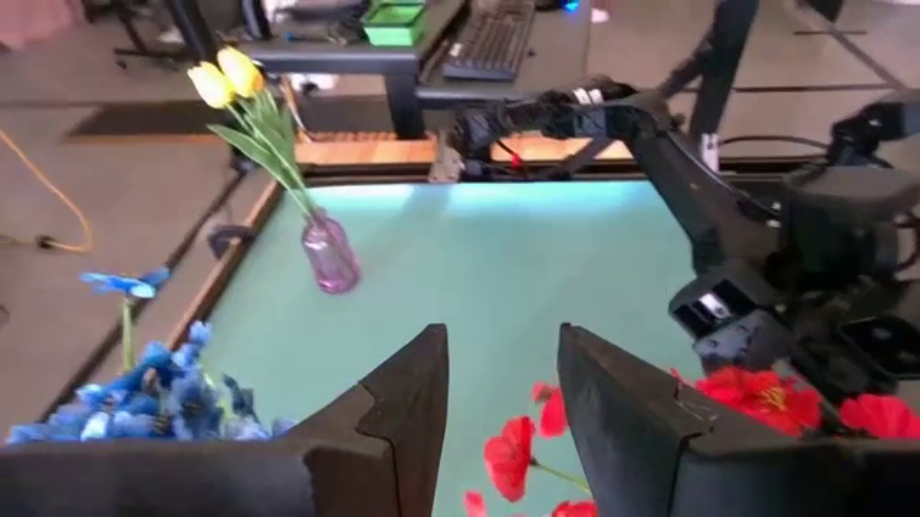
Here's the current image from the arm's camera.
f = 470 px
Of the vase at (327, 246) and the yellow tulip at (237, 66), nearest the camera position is the yellow tulip.
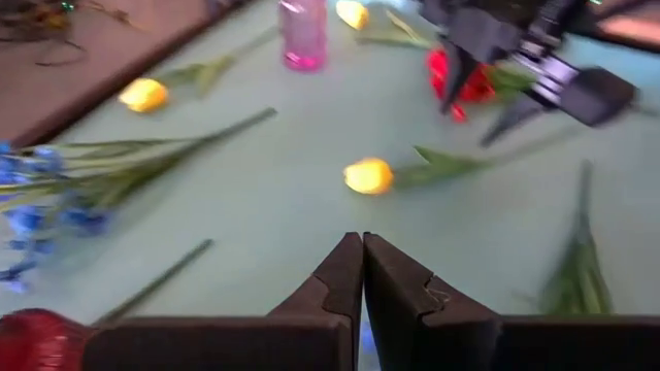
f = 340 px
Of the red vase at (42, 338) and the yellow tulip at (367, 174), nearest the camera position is the red vase.
